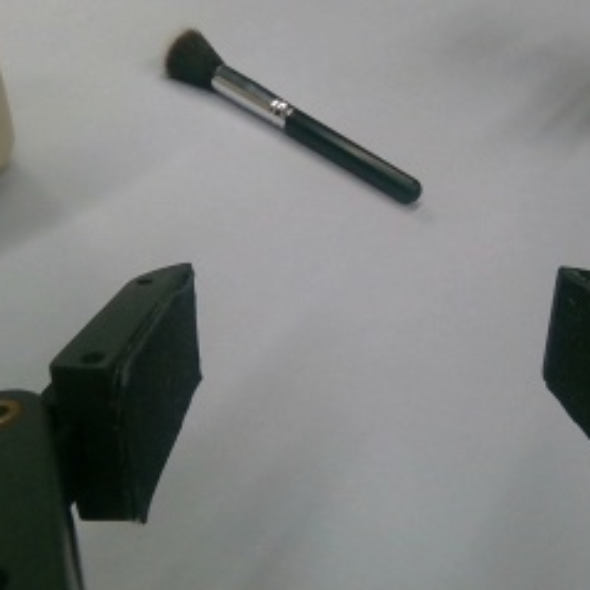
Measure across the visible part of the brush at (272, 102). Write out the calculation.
Real size: about 14.4 cm
Edges: (170, 47), (419, 182)
Apparent size = sqrt((419 - 170)^2 + (182 - 47)^2) = 283 px
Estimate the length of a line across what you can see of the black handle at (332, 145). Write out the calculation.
Real size: about 7.5 cm
Edges: (286, 118), (417, 196)
Apparent size = sqrt((417 - 286)^2 + (196 - 118)^2) = 152 px
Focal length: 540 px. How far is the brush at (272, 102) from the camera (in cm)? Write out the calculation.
Depth = focal length * real size / apparent size = 540 * 14.4 / 283 = 27.5 cm
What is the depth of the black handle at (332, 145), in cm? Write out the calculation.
Depth = focal length * real size / apparent size = 540 * 7.5 / 152 = 26.6 cm
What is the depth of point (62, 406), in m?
0.071
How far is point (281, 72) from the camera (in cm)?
30.8
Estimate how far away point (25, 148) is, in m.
0.229
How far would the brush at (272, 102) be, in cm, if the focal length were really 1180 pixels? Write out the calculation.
Depth = focal length * real size / apparent size = 1180 * 14.4 / 283 = 60.0 cm
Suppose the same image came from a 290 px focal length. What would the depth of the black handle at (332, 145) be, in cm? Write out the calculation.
Depth = focal length * real size / apparent size = 290 * 7.5 / 152 = 14.3 cm
